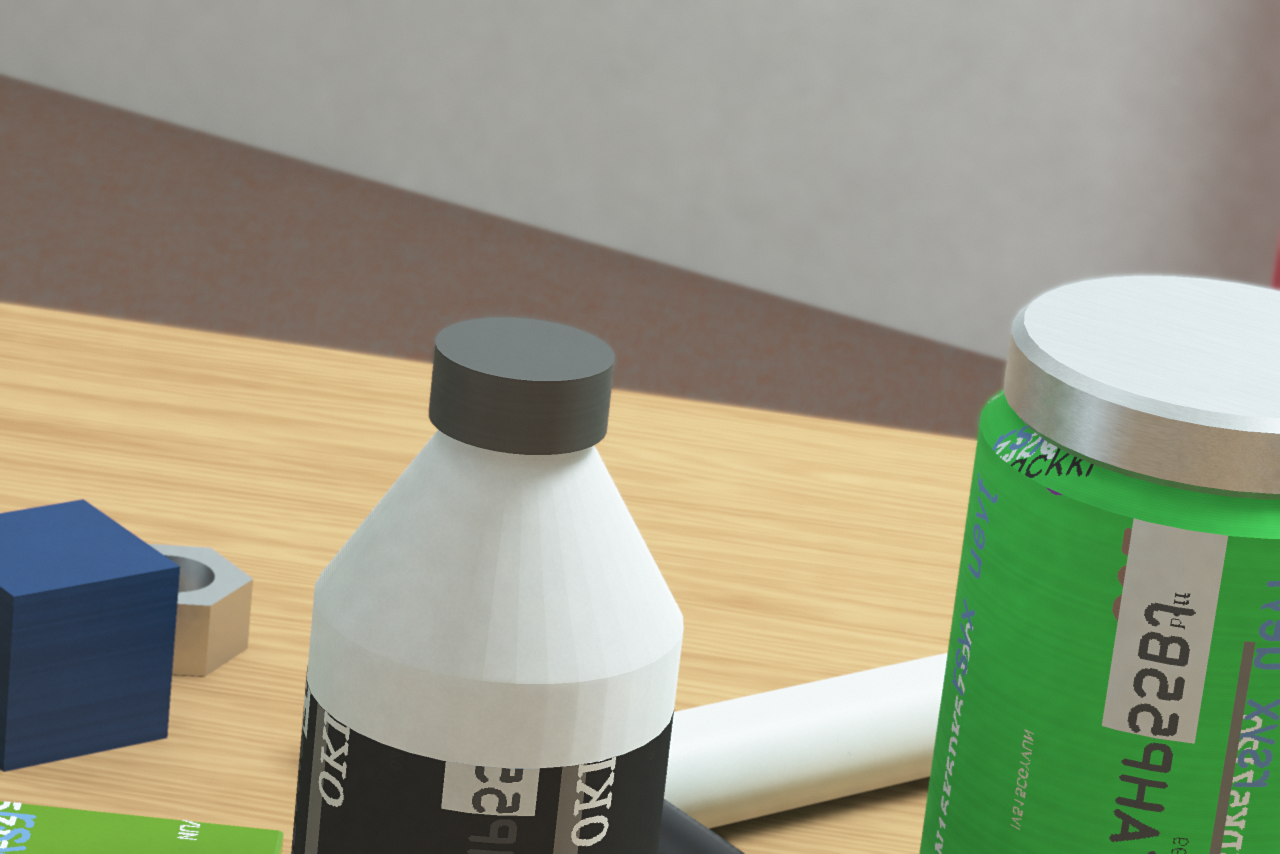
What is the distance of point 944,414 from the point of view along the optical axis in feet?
10.47

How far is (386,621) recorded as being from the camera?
76.1 cm

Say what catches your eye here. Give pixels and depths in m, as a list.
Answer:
- cube (81,635): 0.947 m

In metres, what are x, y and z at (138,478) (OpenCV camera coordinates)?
(-0.119, 0.012, 1.103)

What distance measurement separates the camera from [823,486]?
114.4cm

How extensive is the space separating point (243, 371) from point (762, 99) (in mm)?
2194

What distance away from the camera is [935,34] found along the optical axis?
326.7 cm

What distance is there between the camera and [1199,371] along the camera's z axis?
0.80 m

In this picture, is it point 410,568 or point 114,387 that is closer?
point 410,568

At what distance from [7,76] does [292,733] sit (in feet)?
9.07

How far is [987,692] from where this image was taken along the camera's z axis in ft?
2.69

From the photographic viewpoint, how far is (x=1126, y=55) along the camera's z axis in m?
3.20

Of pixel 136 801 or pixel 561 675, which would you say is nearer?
pixel 561 675

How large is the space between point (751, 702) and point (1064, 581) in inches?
6.52

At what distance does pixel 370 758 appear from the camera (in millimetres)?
767

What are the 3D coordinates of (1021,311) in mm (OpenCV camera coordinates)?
(68, -21, 828)

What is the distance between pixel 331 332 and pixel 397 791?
2.46m

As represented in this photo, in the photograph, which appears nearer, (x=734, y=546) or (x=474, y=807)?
(x=474, y=807)
